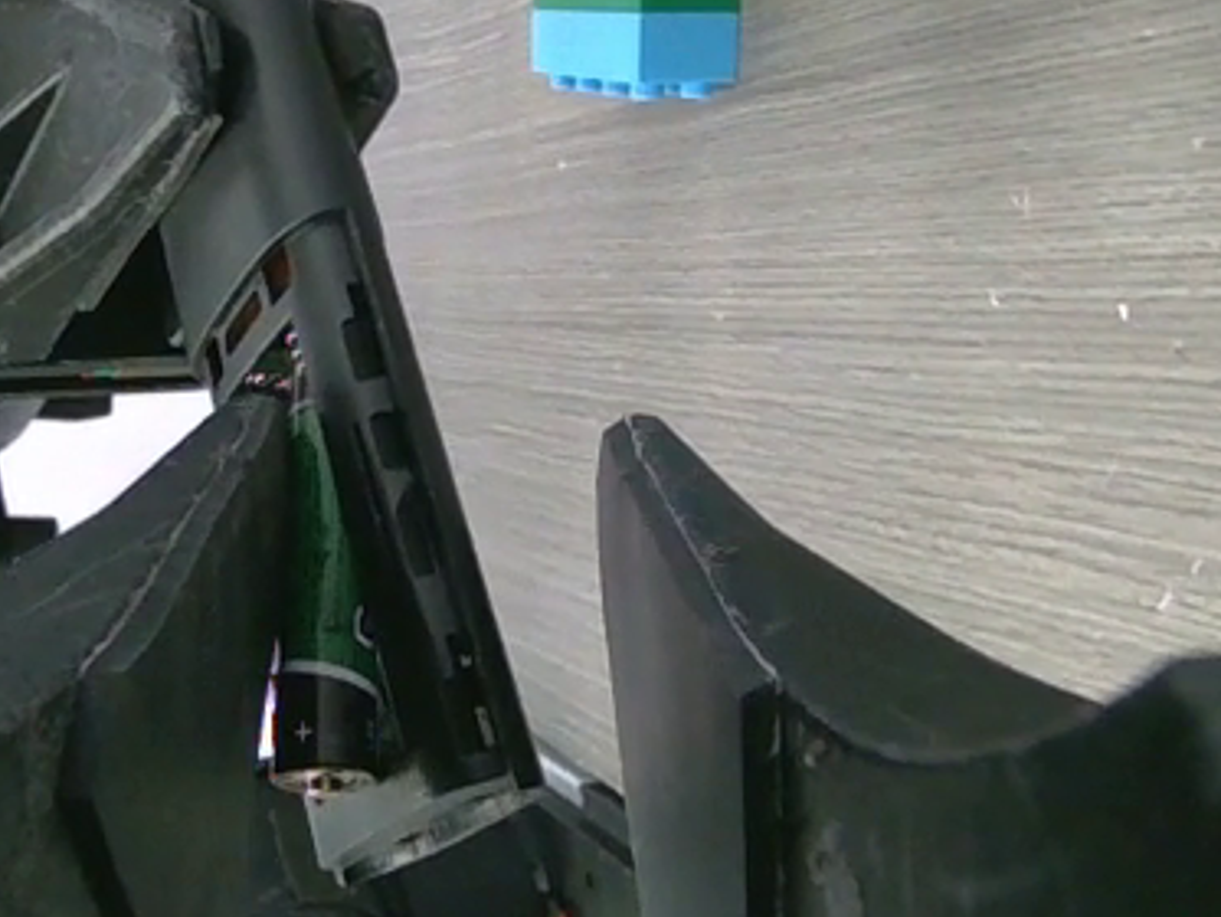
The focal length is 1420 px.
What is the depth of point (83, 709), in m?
0.07
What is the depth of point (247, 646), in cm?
11.9
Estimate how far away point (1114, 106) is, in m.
0.27
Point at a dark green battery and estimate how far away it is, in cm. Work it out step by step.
Pixel: (332, 673)
Endpoints: (330, 463), (330, 790)
Size in the image = 790 - 463 = 327 px
Real size ≈ 3.2 cm
Distance = focal length × real size / size in the image = 1420 × 3.2 / 327 = 13.9 cm
